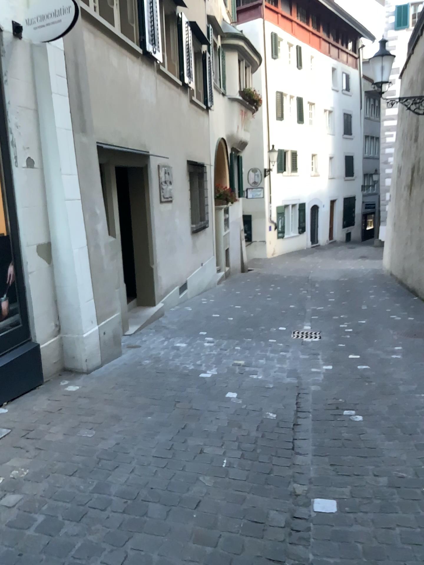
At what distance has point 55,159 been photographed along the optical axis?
3832mm

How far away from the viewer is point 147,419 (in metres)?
3.10

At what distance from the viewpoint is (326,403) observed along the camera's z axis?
347 centimetres

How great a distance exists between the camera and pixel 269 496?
2.26 m

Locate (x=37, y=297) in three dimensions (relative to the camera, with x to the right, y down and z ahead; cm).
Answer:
(-139, 17, 381)

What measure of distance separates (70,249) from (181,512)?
2.51 metres

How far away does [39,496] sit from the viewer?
219 centimetres

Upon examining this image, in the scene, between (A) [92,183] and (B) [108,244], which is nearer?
(A) [92,183]

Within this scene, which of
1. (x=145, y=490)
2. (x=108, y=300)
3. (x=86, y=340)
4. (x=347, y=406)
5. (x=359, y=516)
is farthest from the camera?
(x=108, y=300)

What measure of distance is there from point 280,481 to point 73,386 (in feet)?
6.45

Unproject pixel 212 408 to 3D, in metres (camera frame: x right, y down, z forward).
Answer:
(0.01, 0.93, 3.35)

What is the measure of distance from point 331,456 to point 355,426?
19.2 inches

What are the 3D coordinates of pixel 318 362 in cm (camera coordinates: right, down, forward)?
(103, 83, 458)

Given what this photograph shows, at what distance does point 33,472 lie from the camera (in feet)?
7.86

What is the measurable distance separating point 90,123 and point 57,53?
786mm

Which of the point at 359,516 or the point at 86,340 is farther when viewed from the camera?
the point at 86,340

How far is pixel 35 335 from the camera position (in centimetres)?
374

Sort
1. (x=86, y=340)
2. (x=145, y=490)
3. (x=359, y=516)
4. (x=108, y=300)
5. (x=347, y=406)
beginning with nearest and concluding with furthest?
1. (x=359, y=516)
2. (x=145, y=490)
3. (x=347, y=406)
4. (x=86, y=340)
5. (x=108, y=300)

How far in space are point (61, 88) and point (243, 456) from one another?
310 cm

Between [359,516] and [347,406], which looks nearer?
[359,516]

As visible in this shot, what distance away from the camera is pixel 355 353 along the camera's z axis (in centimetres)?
485

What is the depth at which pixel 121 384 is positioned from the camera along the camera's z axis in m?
3.80

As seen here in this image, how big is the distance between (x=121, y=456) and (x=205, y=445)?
486mm
